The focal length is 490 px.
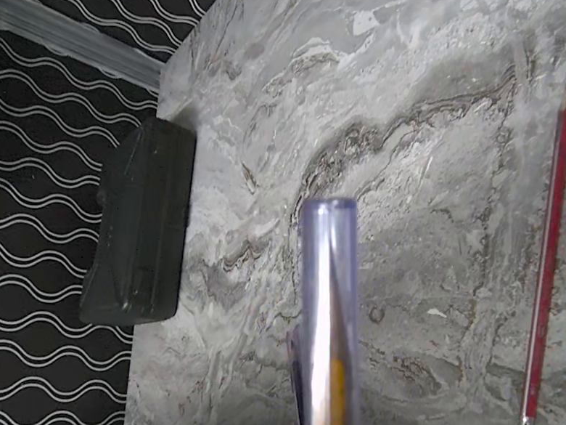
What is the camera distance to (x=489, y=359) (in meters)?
0.249

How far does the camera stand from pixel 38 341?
0.694 meters

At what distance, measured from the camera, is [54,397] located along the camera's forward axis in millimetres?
681

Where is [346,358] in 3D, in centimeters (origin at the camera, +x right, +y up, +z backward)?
(1.2, -2.5, -8.4)

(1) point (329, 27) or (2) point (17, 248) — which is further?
(2) point (17, 248)

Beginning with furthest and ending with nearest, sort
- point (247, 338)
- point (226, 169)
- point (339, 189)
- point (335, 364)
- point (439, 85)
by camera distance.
point (226, 169), point (247, 338), point (339, 189), point (439, 85), point (335, 364)

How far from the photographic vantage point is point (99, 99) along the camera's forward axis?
0.861m

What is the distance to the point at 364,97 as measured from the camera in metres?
0.398

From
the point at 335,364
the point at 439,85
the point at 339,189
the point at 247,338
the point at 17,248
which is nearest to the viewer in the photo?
the point at 335,364

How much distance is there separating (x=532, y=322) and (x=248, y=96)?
417 millimetres

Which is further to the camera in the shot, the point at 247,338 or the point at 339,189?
the point at 247,338

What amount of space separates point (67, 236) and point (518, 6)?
668mm

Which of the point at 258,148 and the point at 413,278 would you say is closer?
the point at 413,278

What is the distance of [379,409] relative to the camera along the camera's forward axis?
0.304m

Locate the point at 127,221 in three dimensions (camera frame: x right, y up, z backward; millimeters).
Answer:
(-183, -15, -622)

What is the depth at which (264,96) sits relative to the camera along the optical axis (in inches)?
21.27

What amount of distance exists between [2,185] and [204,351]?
1.337ft

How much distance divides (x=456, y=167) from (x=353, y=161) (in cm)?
10.2

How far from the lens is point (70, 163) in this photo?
2.620ft

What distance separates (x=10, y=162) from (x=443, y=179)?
2.148 feet

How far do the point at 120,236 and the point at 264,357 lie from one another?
288 mm

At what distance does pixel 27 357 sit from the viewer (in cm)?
68.0

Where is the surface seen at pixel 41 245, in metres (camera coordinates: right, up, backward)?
(-0.333, -0.049, -0.738)
